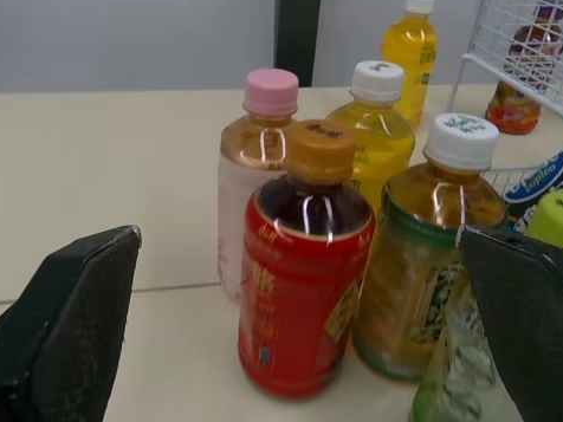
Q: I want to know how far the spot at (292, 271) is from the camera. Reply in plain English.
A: The camera is separated from the spot at (292, 271) by 0.210 meters.
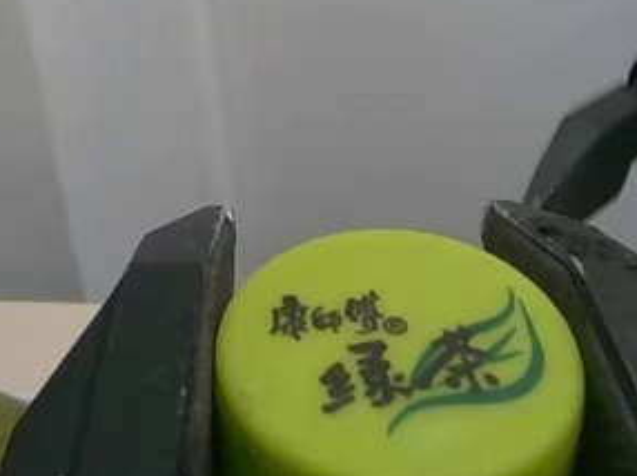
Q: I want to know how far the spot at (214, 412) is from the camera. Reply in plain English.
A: The camera is separated from the spot at (214, 412) by 0.074 meters.
